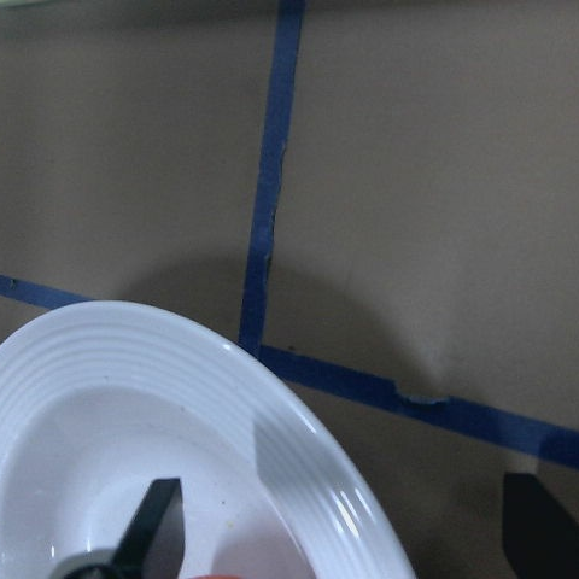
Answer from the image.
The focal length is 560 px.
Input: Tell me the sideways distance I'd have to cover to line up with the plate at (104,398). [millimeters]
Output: left 80 millimeters
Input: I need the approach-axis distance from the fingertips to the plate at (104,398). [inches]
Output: 1.5 inches
